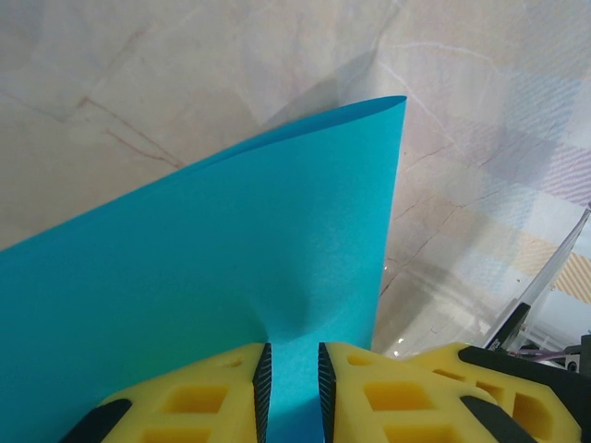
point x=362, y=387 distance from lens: 7cm
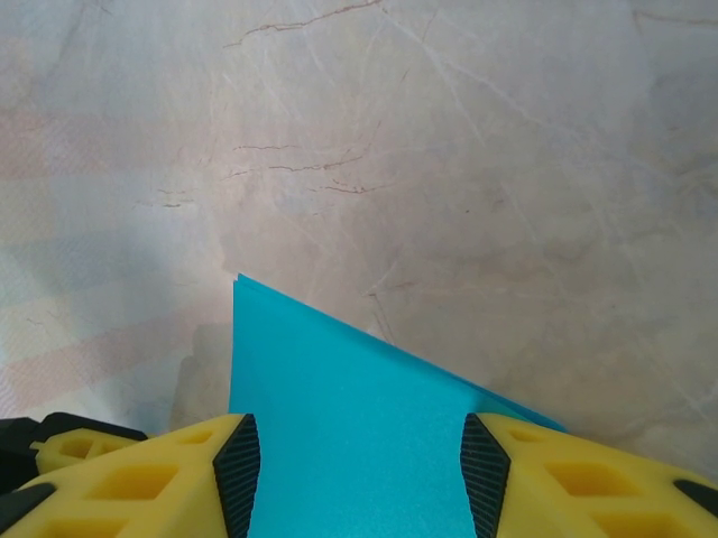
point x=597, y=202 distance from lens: 7cm
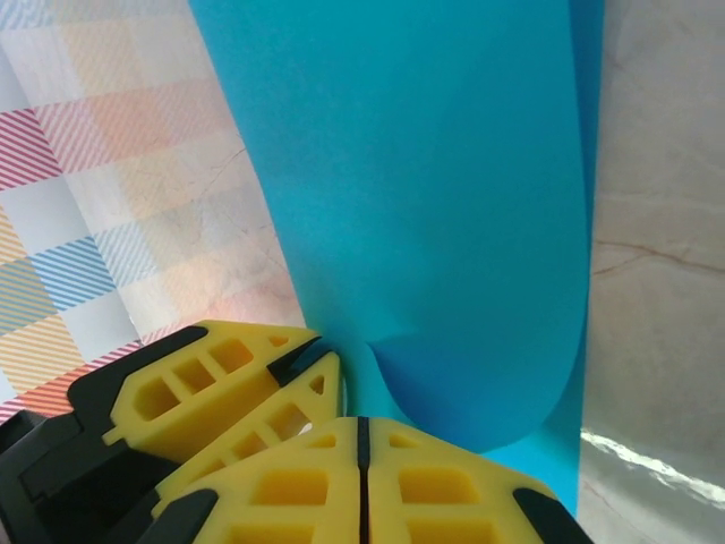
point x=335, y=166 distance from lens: 10cm
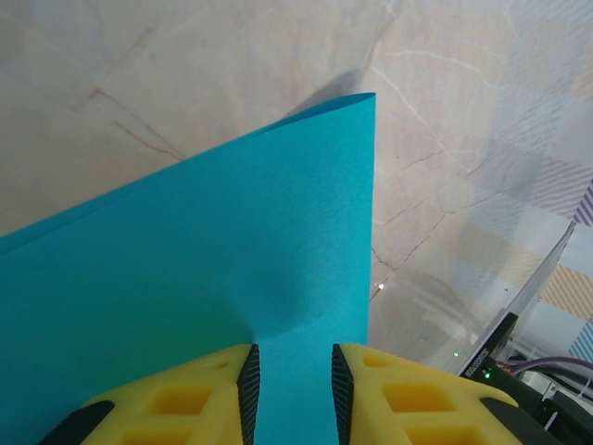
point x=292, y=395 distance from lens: 12cm
